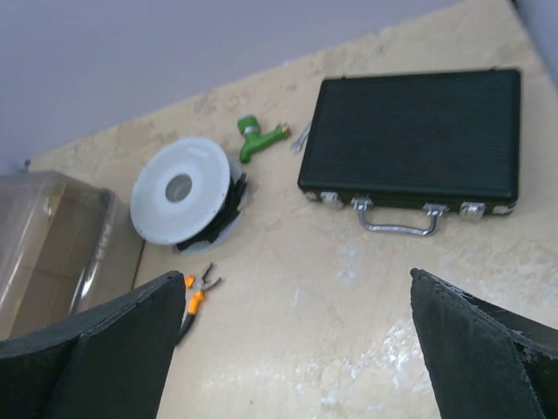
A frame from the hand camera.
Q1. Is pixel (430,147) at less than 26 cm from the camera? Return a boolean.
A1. False

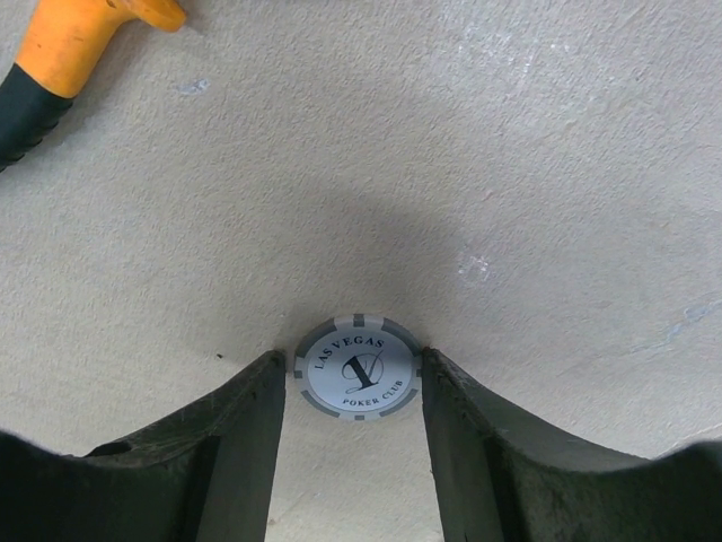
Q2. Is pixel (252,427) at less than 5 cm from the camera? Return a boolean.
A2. False

